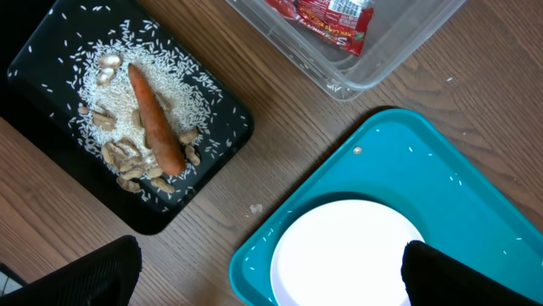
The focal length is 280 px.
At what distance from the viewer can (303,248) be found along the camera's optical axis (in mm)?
333

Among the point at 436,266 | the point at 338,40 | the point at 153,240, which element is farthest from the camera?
the point at 153,240

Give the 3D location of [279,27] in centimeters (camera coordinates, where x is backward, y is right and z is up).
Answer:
(-29.6, 0.7, 13.6)

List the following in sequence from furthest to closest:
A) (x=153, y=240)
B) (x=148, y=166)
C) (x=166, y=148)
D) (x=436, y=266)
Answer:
(x=153, y=240) > (x=148, y=166) > (x=166, y=148) > (x=436, y=266)

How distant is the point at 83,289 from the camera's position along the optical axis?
0.068 meters

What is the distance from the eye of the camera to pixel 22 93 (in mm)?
322

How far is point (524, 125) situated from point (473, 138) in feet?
0.184

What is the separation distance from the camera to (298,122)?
1.038 feet

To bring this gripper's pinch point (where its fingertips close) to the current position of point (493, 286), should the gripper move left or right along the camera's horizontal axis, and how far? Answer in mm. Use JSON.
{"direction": "right", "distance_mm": 52}

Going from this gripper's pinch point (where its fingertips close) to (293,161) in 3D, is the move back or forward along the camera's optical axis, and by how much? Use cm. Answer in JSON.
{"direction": "forward", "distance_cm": 22.9}

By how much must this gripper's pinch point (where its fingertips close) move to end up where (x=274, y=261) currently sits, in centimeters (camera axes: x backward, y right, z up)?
(-23.3, 0.3, -9.4)

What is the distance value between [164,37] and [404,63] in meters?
0.265

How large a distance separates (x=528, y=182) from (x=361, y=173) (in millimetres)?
194

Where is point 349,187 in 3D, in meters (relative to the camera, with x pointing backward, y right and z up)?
(-0.324, 0.089, -0.039)

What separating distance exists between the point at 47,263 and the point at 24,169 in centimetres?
12.8

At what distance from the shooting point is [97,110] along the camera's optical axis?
0.316 meters

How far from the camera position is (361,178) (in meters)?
0.321

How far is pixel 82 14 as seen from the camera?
30.2 cm

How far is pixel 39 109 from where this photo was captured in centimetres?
32.3

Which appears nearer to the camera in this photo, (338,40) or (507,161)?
(338,40)

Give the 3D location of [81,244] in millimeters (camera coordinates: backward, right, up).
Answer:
(-356, -251, -117)

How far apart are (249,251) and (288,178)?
10.5 centimetres

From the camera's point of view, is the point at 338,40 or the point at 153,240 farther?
the point at 153,240

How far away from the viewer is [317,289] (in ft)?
1.124

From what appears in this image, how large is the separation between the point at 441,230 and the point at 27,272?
53.8cm

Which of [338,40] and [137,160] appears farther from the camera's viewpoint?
[137,160]

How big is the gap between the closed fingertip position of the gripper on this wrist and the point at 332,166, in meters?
0.236
